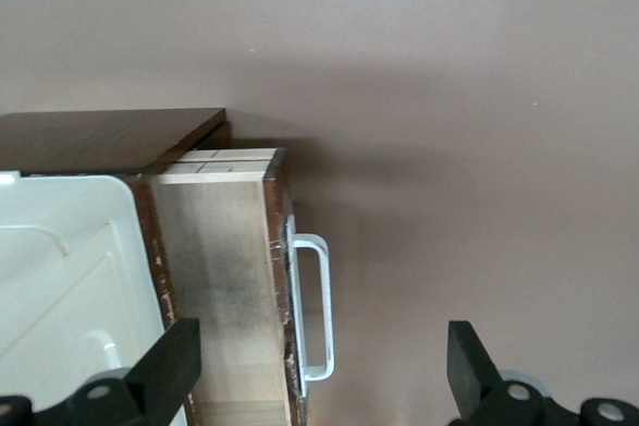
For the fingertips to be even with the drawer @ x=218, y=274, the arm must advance 8.5 inches.
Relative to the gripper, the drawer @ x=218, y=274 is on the left.
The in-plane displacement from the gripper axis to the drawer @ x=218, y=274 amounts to 4.3 inches to the left and 3.2 inches down.
